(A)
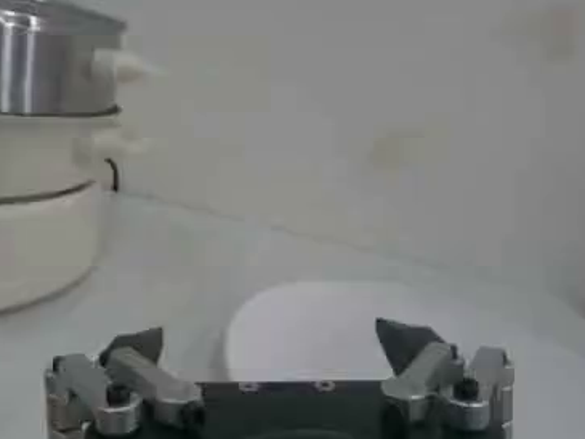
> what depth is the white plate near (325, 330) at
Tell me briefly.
0.453 metres.
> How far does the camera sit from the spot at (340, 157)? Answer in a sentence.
It's about 0.700 metres away.
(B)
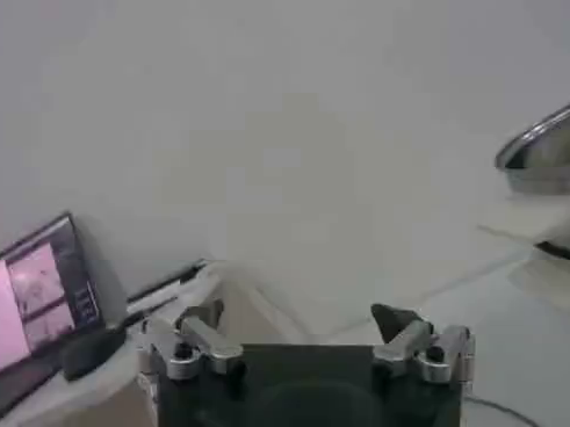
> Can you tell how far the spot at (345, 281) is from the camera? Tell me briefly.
Estimated at 0.684 metres.
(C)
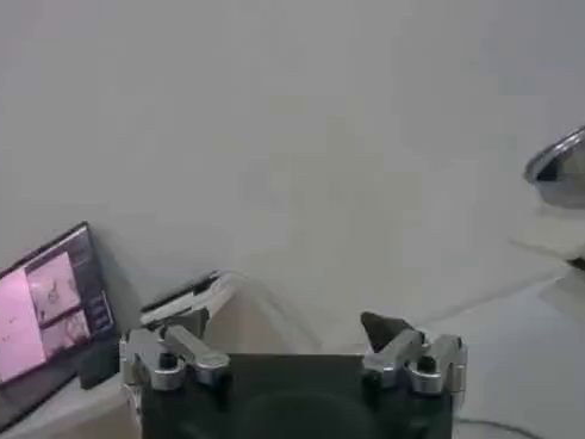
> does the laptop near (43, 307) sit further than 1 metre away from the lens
No.
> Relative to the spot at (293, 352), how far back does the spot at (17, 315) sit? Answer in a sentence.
My estimate is 0.122 metres.
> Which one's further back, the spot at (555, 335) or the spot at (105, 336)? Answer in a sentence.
The spot at (105, 336) is further.
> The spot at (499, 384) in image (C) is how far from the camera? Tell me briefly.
Maybe 0.461 metres.
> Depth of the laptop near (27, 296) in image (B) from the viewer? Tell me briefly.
Depth: 0.809 metres.
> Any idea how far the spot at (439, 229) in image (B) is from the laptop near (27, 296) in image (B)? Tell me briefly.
Roughly 0.840 metres in a straight line.
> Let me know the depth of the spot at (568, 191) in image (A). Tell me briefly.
Looks like 0.678 metres.
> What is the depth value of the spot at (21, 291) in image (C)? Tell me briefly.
0.852 metres from the camera.
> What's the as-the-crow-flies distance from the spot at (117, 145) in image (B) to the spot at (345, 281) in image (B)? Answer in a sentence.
It comes to 0.513 metres.
